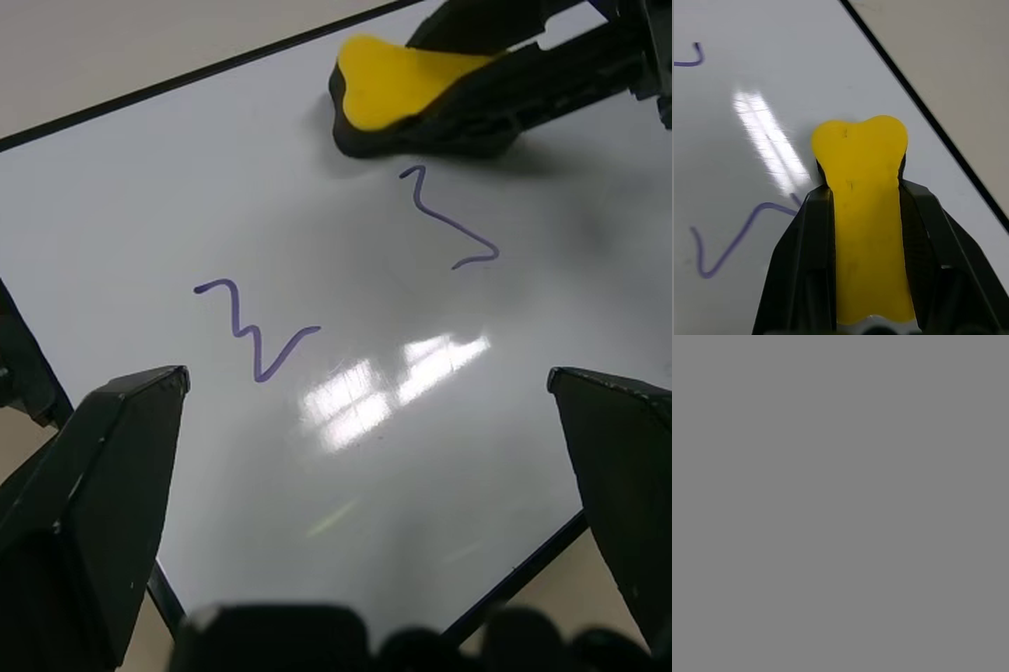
The picture puts the spot at <416, 353> at a depth of 17 centimeters.
The camera is separated from the spot at <41, 317> by 15 centimeters.
The distance of the spot at <41, 317> from the spot at <339, 568> is about 10 centimeters.
The straight-line distance between the spot at <439, 257> and the spot at <201, 311> is 8 centimeters.
The depth at the spot at <464, 288> is 18 centimeters.
Between the spot at <464, 288> and the spot at <416, 353>, the distance is 3 centimeters.
The depth at the spot at <91, 647> is 7 centimeters.
Of the spot at <439, 257> and the spot at <339, 568>, the one nearer the lens is the spot at <339, 568>.
